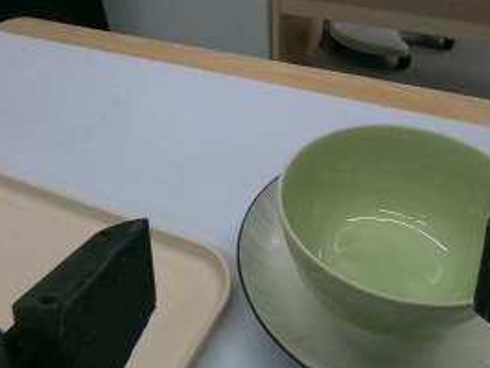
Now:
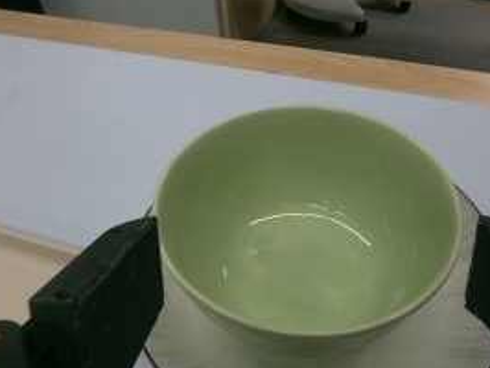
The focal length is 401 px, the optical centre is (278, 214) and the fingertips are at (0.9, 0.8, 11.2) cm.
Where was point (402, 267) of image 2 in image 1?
[472, 271]
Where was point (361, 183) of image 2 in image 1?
[444, 195]
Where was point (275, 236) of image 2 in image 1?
[359, 236]
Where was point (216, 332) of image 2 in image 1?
[310, 307]
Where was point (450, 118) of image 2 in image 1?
out of view
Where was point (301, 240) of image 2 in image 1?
[383, 241]
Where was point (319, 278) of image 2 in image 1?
[399, 275]
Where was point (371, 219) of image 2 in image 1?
[448, 229]
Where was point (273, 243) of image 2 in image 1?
[358, 242]
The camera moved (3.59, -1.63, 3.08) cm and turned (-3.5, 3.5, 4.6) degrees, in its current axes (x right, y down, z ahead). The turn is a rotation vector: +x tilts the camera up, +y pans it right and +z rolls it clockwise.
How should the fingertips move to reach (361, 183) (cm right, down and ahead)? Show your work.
Same point in image 1: (444, 195)
Lens distortion: small
With the camera's turn undone = (444, 195) rotated by (3.5, -3.5, -4.6) degrees = (414, 159)
Shift in x = 414 − 361 = 53 px
Pixels from centre = 414 − 278 = 136 px
Depth = (focal length × move right − pixels from centre × move ahead) / shift = (401 × 3.59 − 136 × 3.08) / 53 = (1439.59 − 418.88) / 53 = 1020.71 / 53 = 19.3 cm
Right of the camera = (x − centre x) × depth / focal length = (361 − 278) × 19.3 / 401 = 4.0 cm
Down from the camera = (y − centre y) × depth / focal length = (183 − 214) × 19.3 / 401 = -1.5 cm
Offset = (right, down, depth) − fingertips = (4.0, -1.5, 19.3) − (0.9, 0.8, 11.2) = (3.1, -2.3, 8.1) cm
Is that point where the fingertips would close? no
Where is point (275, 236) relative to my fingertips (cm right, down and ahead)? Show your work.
Same point in image 1: (359, 236)
Lens distortion: small
With the camera's turn undone = (359, 236) rotated by (3.5, -3.5, -4.6) degrees = (334, 206)
Shift in x = 334 − 275 = 59 px
Pixels from centre = 334 − 278 = 56 px
Depth = (focal length × move right − pixels from centre × move ahead) / shift = (401 × 3.59 − 56 × 3.08) / 59 = (1439.59 − 172.48) / 59 = 1267.11 / 59 = 21.5 cm
Right of the camera = (x − centre x) × depth / focal length = (275 − 278) × 21.5 / 401 = -0.2 cm
Down from the camera = (y − centre y) × depth / focal length = (236 − 214) × 21.5 / 401 = 1.2 cm
Offset = (right, down, depth) − fingertips = (-0.2, 1.2, 21.5) − (0.9, 0.8, 11.2) = (-1.1, 0.4, 10.3) cm
Is that point where the fingertips would close? no
